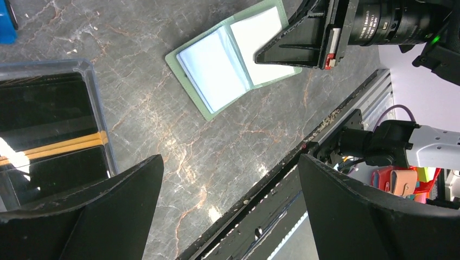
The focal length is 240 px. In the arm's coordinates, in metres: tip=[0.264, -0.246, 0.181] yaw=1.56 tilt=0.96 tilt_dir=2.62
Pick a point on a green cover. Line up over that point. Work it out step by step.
Green cover: pixel (176, 69)
Where the gripper would land: (151, 136)
Offset right in the picture: about 0.033 m
Offset up in the picture: about 0.085 m
Picture right, in the arm's axes = (cos(yaw), sin(yaw)) = (cos(1.56), sin(1.56)) = (0.011, 1.000)
Picture up, in the arm's axes = (-sin(yaw), cos(yaw)) = (-1.000, 0.011)
Move = offset right * picture right + offset up * picture up = 0.033 * (0.011, 1.000) + 0.085 * (-1.000, 0.011) = (-0.085, 0.034) m
Target = tip + move = (0.264, -0.246) + (-0.085, 0.034) = (0.179, -0.212) m
Distance to move = sqrt((-0.085)^2 + 0.034^2) = 0.092 m
Lined up to begin with (within 0.02 m)? 0.092 >= 0.02, so no
